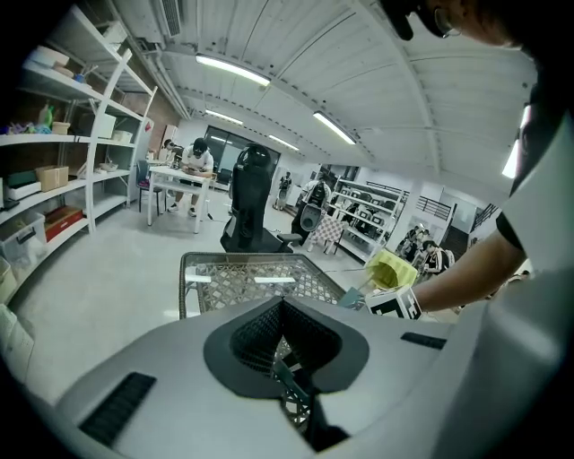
Need depth of the spot at (x=287, y=282) from the camera. Answer: 1.8 feet.
Which is the closer of the two, the spot at (x=322, y=140) or the spot at (x=369, y=205)? Answer: The spot at (x=369, y=205).
From the camera, how far is the spot at (x=182, y=316)? Answer: 0.8 feet.
Depth estimate for the spot at (x=347, y=278), please. Answer: 6.9 feet.
Please tell me the depth of the spot at (x=238, y=200) as seen from the camera. Answer: 3.4 feet.
What's the z-distance of the spot at (x=306, y=105) from the camera? Answer: 6.9 feet.
If you measured straight from the spot at (x=322, y=140) to the spot at (x=347, y=278) with a ruler, what would you get? Answer: 13.5 feet.
Straight-line distance, the spot at (x=306, y=105) to the spot at (x=238, y=200)? Answer: 8.4 feet.
